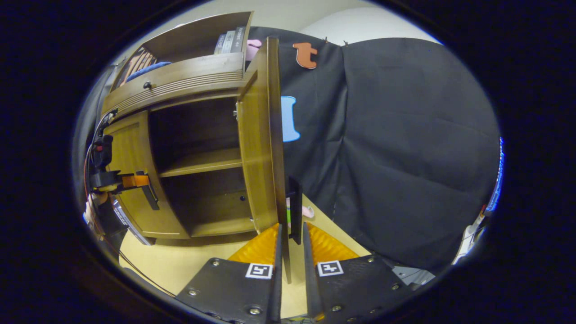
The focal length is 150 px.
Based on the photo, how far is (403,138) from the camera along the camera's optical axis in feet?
2.00

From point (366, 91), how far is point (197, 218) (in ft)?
4.20

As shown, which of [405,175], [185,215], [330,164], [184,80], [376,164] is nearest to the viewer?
[184,80]

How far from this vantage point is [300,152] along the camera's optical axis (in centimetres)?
92.6

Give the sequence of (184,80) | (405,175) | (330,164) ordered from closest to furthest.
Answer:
1. (184,80)
2. (405,175)
3. (330,164)

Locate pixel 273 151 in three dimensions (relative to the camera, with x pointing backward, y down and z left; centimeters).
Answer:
(-11.4, -1.2, 1.2)

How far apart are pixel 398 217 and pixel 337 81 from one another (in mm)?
1152

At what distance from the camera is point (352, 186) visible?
1.01 metres

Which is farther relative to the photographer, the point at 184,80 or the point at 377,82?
the point at 377,82

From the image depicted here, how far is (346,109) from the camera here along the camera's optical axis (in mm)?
941

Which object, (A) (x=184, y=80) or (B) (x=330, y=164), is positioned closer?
(A) (x=184, y=80)

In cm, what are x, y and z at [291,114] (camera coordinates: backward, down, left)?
(-84.7, -35.9, -1.8)

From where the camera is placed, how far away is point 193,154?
0.54m

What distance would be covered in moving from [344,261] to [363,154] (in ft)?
3.12

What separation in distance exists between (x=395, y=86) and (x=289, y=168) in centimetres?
93.1

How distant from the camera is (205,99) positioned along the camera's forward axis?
28.5 cm

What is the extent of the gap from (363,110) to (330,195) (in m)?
0.78

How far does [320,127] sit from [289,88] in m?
0.36

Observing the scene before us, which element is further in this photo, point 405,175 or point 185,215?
point 405,175

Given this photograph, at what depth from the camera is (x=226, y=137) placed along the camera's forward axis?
605mm

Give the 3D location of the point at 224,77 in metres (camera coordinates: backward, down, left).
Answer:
(-0.279, -0.255, 0.164)

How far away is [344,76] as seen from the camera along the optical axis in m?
0.87

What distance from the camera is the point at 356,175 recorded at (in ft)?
3.11
